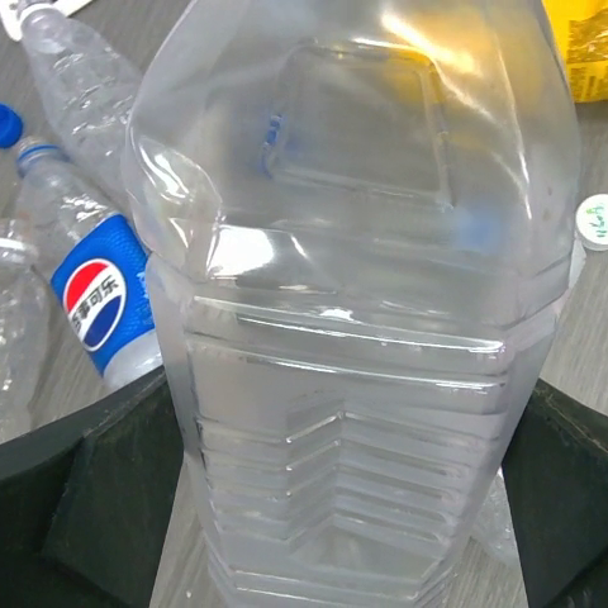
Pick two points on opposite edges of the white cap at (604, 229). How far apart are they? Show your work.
Actual size ≈ 3.2 cm
Edges: (604, 194), (604, 250)
Size in the image = 250 - 194 = 56 px
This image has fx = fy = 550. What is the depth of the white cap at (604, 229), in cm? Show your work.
Depth = focal length · actual size / size in the image = 550 · 3.2 / 56 = 31.4 cm
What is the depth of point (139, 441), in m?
0.112
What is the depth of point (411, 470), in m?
0.117
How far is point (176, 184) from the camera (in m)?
0.090
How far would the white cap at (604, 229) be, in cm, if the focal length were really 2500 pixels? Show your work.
Depth = focal length · actual size / size in the image = 2500 · 3.2 / 56 = 142.9 cm
